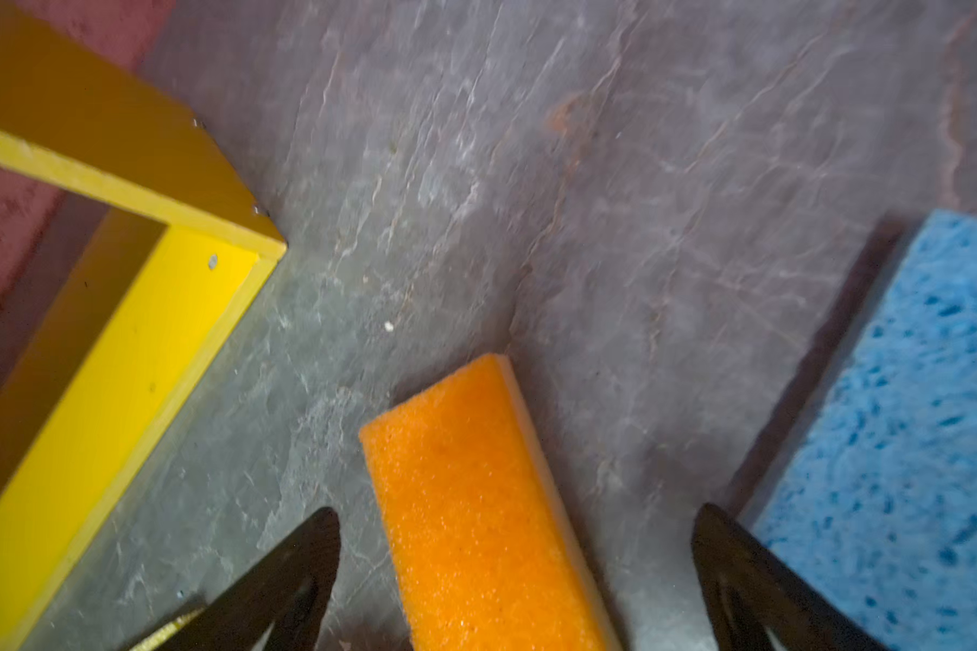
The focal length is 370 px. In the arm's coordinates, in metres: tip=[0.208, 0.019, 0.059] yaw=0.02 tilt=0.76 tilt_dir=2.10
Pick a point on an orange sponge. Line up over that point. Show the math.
Orange sponge: pixel (482, 508)
Going straight down, the gripper lands at: (557, 484)
Error right in the image ≈ -0.026 m
Error up in the image ≈ -0.008 m
Image right, in the arm's axes = (cos(yaw), sin(yaw)) = (cos(0.02), sin(0.02)) = (1.000, 0.020)
Image up, in the arm's axes = (-sin(yaw), cos(yaw)) = (-0.020, 1.000)
Move = error right × image right + error up × image up = -0.026 × (1.000, 0.020) + (-0.008) × (-0.020, 1.000) = (-0.026, -0.009) m
Goal = tip + move = (0.208, 0.019) + (-0.026, -0.009) = (0.182, 0.010) m
Length of the move = √((-0.026)² + (-0.009)²) = 0.028 m
Already lined up (within 0.02 m)? 0.028 ≥ 0.02, so no
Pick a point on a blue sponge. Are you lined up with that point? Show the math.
Blue sponge: pixel (927, 451)
Going straight down, the gripper lands at: (557, 484)
Error right in the image ≈ 0.102 m
Error up in the image ≈ 0.016 m
Image right, in the arm's axes = (cos(yaw), sin(yaw)) = (cos(0.02), sin(0.02)) = (1.000, 0.020)
Image up, in the arm's axes = (-sin(yaw), cos(yaw)) = (-0.020, 1.000)
Move = error right × image right + error up × image up = 0.102 × (1.000, 0.020) + 0.016 × (-0.020, 1.000) = (0.102, 0.018) m
Goal = tip + move = (0.208, 0.019) + (0.102, 0.018) = (0.310, 0.037) m
Length of the move = √(0.102² + 0.018²) = 0.104 m
Lined up (within 0.02 m)? 0.104 ≥ 0.02, so no
